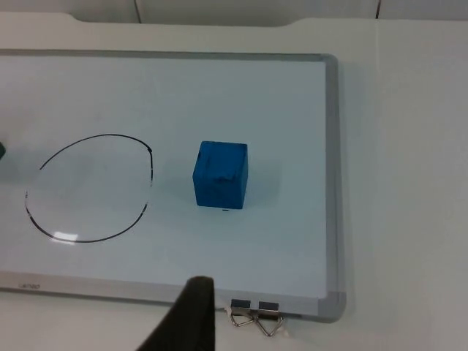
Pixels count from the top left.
the blue cube near (220,177), width
Roughly is fine. Reply in plain English.
56mm
